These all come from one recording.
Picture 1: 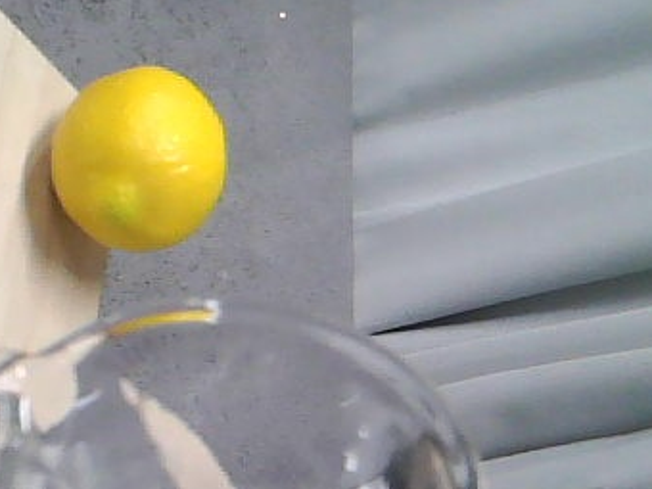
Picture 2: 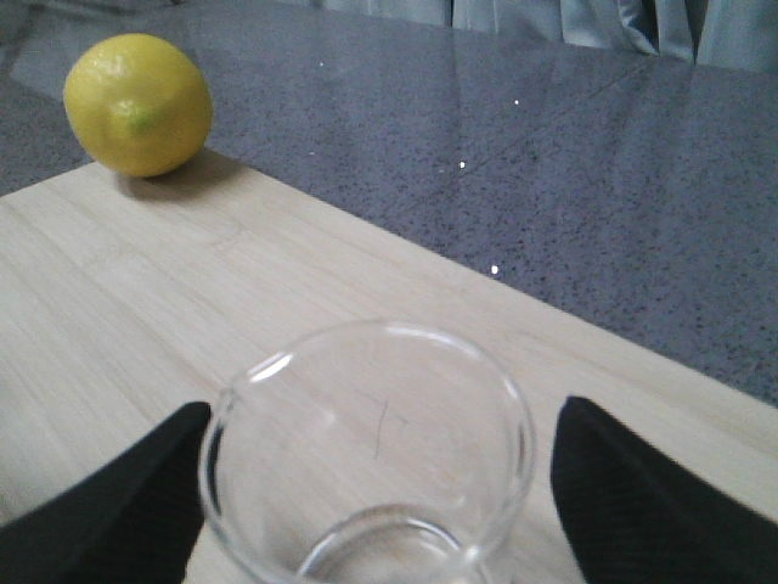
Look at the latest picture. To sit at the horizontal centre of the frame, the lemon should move right.
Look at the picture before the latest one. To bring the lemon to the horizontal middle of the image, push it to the right.
